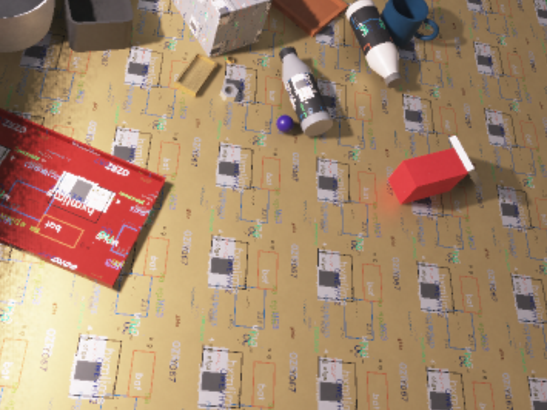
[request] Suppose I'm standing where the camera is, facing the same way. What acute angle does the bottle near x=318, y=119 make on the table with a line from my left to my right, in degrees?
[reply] 71 degrees.
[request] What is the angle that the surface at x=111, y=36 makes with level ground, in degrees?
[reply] 90 degrees.
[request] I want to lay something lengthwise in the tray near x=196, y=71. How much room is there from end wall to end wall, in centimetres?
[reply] 7.0 centimeters.
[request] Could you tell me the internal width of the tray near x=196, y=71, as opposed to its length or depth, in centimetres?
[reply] 3.3 centimeters.
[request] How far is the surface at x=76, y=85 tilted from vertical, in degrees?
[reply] 90 degrees.
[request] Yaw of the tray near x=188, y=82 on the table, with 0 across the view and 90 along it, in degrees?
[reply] 65 degrees.
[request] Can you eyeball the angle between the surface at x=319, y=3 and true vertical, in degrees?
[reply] 89 degrees.
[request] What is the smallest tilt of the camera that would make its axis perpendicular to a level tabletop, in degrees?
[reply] 30 degrees.
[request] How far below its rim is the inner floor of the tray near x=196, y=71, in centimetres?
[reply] 0.9 centimeters.
